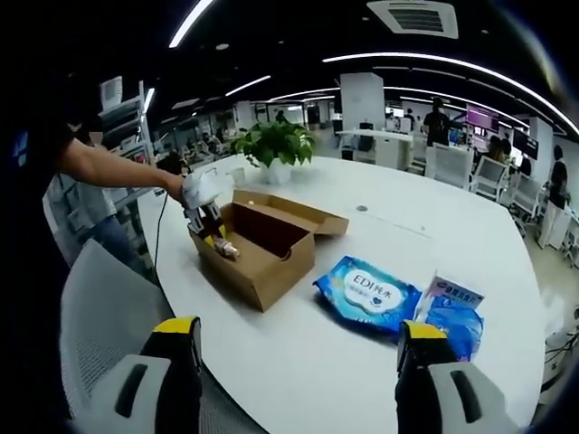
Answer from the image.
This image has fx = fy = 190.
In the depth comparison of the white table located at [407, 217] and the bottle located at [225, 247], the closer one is the bottle.
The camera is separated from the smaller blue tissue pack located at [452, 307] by 8.2 in.
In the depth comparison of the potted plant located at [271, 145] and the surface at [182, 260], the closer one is the surface at [182, 260].
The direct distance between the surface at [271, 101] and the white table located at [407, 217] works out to 246.7 in.
